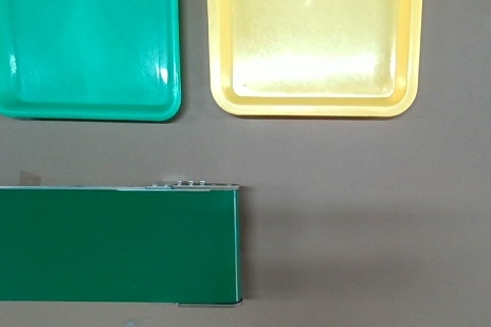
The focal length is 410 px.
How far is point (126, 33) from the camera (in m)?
0.53
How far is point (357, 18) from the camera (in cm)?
52.9
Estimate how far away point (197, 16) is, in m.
0.53
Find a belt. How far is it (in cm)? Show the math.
Location: (99, 244)
Edge pixels: (104, 187), (104, 301)
Size in the image = 301 - 187 = 114 px
Physical size ≈ 14.8 cm
Distance = focal length × physical size / size in the image = 410 × 14.8 / 114 = 53.2 cm
